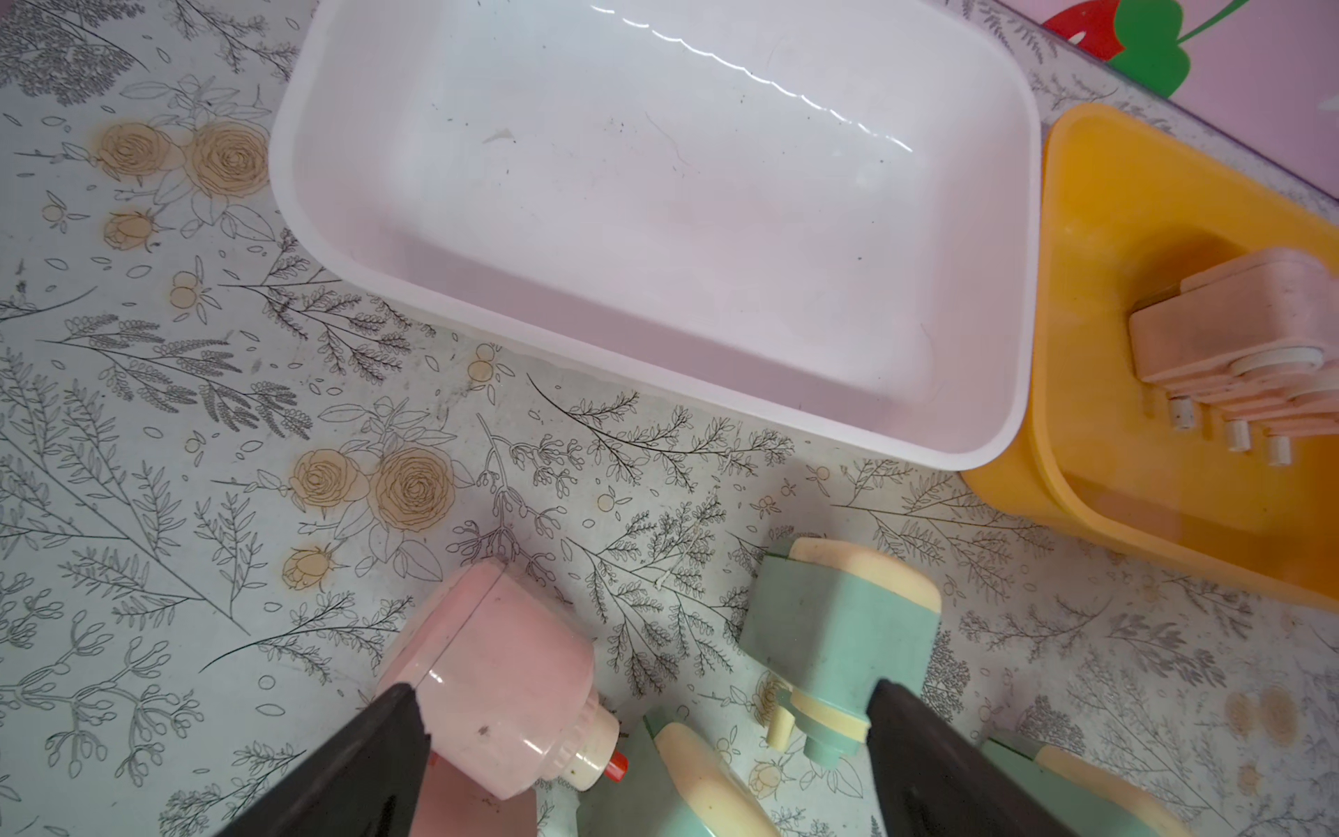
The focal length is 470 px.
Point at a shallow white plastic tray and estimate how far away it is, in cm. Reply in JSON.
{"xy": [722, 199], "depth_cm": 29.4}
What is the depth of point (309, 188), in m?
0.185
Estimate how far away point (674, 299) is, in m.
0.277
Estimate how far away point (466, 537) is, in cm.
23.5
